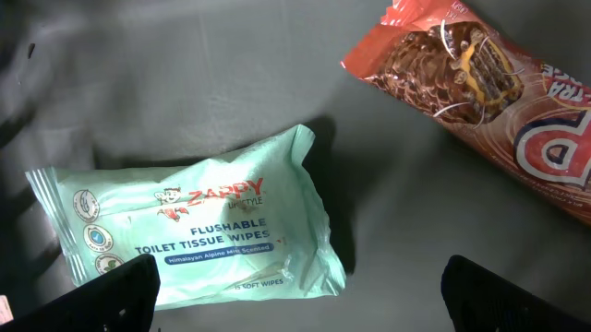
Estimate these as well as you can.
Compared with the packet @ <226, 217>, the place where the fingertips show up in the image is lower.
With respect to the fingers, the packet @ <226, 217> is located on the left.
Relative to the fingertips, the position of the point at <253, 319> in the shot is lower.
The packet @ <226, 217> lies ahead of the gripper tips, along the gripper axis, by 3.1 cm.
